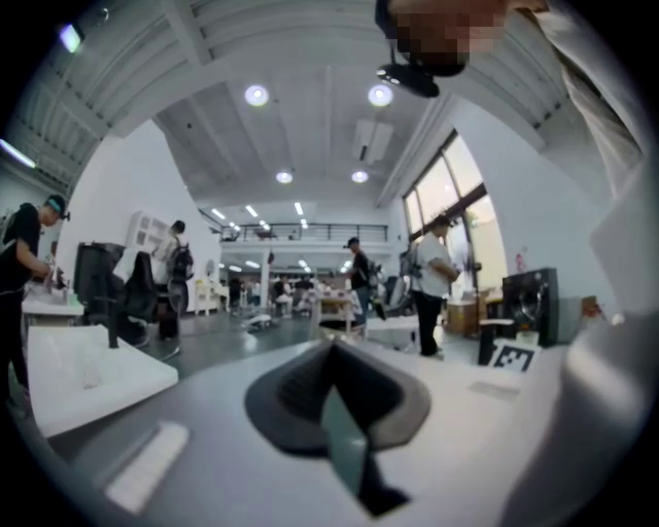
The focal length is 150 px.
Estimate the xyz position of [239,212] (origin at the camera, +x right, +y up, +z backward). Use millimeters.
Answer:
(-4593, 2608, -6887)

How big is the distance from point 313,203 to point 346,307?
20.972 feet

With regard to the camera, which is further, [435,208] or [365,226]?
[365,226]

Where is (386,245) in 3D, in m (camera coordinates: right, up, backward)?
(2.298, 0.784, -6.159)

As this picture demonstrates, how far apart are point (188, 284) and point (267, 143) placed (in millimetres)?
5355

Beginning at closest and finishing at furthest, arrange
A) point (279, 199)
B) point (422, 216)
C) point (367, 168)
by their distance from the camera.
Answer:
point (422, 216) → point (367, 168) → point (279, 199)

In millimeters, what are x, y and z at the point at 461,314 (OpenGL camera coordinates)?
(2123, -815, -2008)

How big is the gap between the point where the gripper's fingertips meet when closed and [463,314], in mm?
2905

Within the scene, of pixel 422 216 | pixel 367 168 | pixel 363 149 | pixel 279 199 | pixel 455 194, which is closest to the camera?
pixel 455 194

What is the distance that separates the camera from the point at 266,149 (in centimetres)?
489.1

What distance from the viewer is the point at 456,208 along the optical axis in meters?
2.902

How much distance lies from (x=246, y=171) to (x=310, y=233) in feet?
13.579

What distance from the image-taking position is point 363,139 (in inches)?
152.47

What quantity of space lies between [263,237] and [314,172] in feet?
12.004

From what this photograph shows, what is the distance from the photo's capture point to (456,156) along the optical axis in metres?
2.666

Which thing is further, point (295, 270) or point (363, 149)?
point (295, 270)

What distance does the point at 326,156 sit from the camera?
521.9 cm

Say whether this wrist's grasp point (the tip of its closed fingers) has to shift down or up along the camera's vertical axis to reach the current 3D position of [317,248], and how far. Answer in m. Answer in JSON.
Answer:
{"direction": "up", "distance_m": 0.679}

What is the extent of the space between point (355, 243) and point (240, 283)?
465.8 cm

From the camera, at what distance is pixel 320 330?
136.9 cm

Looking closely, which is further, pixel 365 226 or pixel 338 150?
pixel 365 226

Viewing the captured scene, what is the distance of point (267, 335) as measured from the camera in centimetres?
229.9

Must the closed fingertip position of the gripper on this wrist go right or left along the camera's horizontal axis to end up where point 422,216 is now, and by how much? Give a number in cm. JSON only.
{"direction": "right", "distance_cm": 290.7}

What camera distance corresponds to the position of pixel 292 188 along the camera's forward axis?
250.28 inches

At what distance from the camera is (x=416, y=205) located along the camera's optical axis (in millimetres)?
4840

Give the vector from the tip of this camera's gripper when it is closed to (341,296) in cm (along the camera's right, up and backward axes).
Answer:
(11.3, -32.9, -167.4)

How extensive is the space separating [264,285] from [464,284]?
625.7 centimetres
